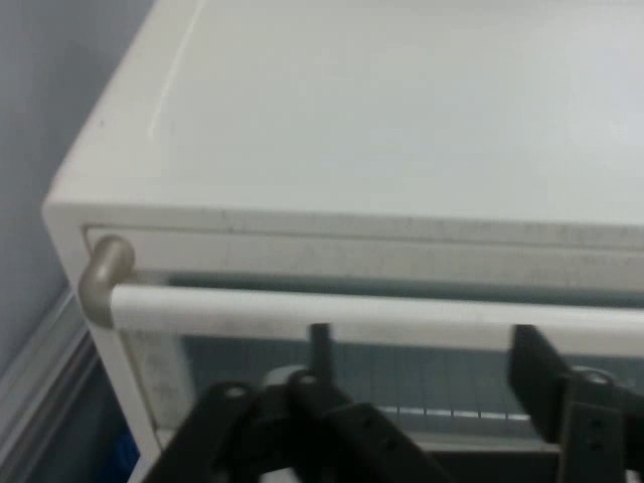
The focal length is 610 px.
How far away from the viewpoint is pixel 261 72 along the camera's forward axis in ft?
1.288

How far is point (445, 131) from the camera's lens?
35.1 cm

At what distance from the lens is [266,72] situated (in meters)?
0.393

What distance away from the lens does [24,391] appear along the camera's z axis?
2.215 feet

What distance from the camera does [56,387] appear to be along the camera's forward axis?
69.7 cm

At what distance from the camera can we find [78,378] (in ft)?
2.404

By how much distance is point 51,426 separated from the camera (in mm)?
690
